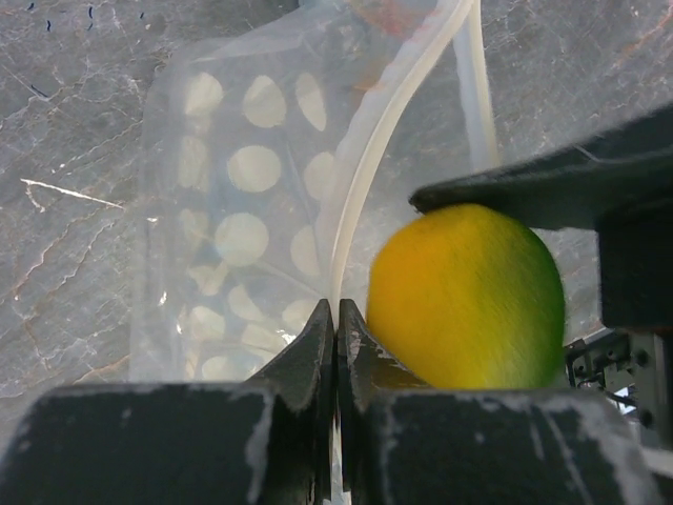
what depth is the spot at 461,312 at
Report lengths in meters. Use a full sentence.
Answer:
Along the camera's viewing axis, the spot at 461,312 is 0.104 m out.
Compare the depth of the spot at 400,180 and the spot at 252,465. Which is farther? Use a full sentence.
Answer:
For the spot at 400,180 versus the spot at 252,465, the deeper object is the spot at 400,180.
Determine the distance from the spot at 251,100 to the spot at 653,322. Report lengths in meters. Use a full sentence.
Answer:
Taking depth into account, the spot at 251,100 and the spot at 653,322 are 0.280 m apart.
What's the range from the camera to the spot at 598,241? Report lengths in meters. Use a full sentence.
Answer:
The depth of the spot at 598,241 is 0.160 m.
Please report the distance between the lens and the spot at 251,100. Report lengths in meters. Use a full sentence.
Answer:
Measured from the camera, the spot at 251,100 is 0.308 m away.
is the spot at 653,322 closer than 0.08 m to the camera
Answer:
no
Please report the distance between the lens and the spot at 502,163. Report lengths in meters. Use a full sentence.
Answer:
The scene depth at the spot at 502,163 is 0.375 m.
